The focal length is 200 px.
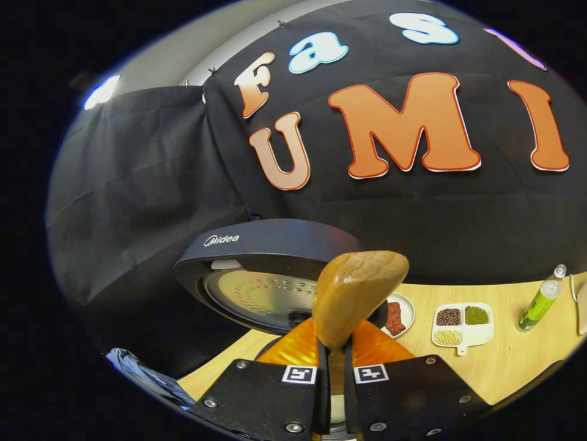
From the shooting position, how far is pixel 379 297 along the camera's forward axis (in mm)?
71

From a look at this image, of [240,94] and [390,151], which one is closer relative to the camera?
[390,151]

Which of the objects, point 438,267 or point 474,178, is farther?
point 438,267

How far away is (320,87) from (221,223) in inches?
27.64

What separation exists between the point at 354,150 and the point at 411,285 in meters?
0.483

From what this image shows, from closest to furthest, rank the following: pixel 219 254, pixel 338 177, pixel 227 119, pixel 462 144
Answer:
pixel 219 254 < pixel 462 144 < pixel 338 177 < pixel 227 119

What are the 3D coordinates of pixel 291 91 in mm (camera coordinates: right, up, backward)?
(-31, 459, -496)

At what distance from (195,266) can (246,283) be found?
2.42 inches

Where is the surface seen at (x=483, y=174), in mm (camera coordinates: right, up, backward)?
(428, 130, -281)

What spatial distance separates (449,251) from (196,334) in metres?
1.219

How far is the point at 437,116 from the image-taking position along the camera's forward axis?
0.977 feet

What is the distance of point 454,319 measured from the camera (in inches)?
11.19

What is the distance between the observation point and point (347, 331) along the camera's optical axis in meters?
0.084

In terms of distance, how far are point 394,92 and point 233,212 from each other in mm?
798

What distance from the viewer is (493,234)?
303mm

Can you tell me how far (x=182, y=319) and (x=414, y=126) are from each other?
1.292m

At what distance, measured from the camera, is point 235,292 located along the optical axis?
204 millimetres

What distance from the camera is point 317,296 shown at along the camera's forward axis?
0.085 meters

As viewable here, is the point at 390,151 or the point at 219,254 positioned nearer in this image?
the point at 219,254

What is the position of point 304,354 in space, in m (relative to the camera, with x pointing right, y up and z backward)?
(0.001, -0.078, -0.079)

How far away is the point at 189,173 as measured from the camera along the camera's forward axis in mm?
768

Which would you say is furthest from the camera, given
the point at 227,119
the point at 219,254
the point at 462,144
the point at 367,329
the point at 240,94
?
the point at 227,119

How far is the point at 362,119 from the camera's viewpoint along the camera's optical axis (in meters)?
0.421
